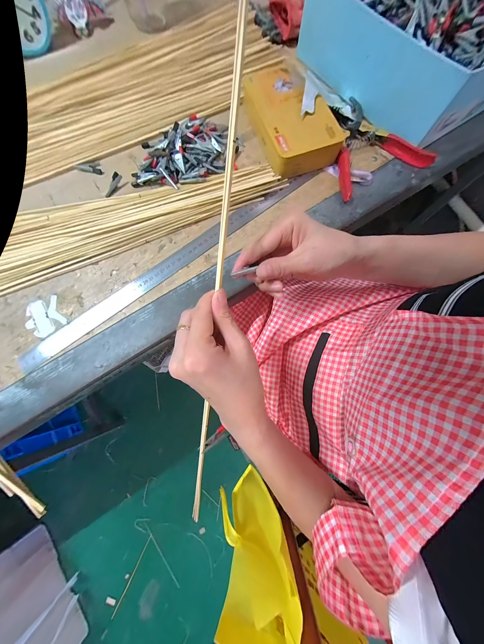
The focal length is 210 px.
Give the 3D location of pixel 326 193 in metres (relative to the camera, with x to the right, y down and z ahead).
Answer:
(0.136, -0.207, 0.336)

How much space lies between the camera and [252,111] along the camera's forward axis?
1.118 feet

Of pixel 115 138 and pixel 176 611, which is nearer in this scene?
pixel 115 138

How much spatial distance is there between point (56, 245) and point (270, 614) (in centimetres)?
52.3

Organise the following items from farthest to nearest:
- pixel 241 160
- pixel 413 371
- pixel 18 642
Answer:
pixel 18 642 > pixel 241 160 > pixel 413 371

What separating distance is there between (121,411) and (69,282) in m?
0.781

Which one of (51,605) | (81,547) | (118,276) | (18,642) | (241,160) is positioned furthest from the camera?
(81,547)

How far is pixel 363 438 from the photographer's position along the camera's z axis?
0.204 metres

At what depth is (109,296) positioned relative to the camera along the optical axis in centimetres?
30.7

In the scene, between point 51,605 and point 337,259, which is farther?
point 51,605

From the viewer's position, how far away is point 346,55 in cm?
32.7

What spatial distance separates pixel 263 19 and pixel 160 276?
543mm

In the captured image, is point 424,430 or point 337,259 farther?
point 337,259

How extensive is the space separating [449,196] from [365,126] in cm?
66.8

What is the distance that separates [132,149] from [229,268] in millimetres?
278

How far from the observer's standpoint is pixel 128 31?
0.441 meters

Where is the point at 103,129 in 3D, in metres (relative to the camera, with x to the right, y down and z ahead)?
(-0.237, -0.330, 0.357)

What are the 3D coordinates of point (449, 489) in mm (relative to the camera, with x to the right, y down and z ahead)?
(121, 98, 121)

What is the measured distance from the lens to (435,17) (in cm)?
30.9

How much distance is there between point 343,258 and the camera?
0.209 metres

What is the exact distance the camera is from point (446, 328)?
17.2 cm

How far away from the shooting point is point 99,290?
1.012ft

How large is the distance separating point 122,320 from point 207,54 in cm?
51.3
